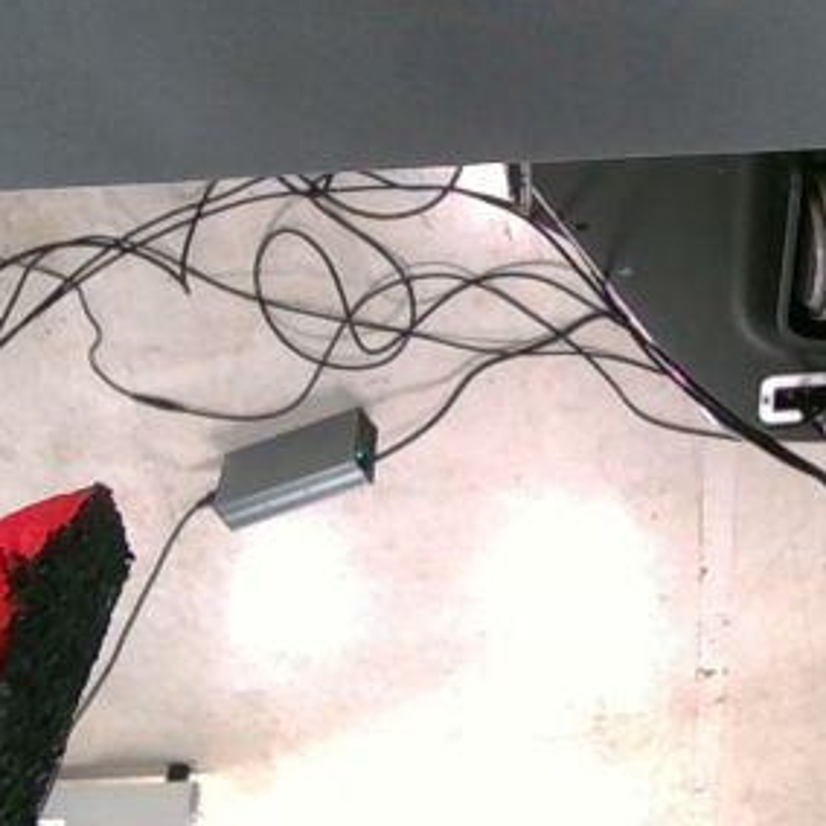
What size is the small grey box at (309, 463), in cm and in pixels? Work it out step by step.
Physical span ≈ 21.8 cm
Edges: (216, 496), (372, 441)
Span in the image = sqrt((372 - 216)^2 + (496 - 441)^2) = 165 px
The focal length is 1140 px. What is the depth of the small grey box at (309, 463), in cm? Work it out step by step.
Depth = focal length * physical span / span in the image = 1140 * 21.8 / 165 = 150.6 cm
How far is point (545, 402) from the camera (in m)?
1.474
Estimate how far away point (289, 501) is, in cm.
143.4
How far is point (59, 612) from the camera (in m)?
0.085
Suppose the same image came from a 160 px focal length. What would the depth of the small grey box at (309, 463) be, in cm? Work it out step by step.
Depth = focal length * physical span / span in the image = 160 * 21.8 / 165 = 21.1 cm
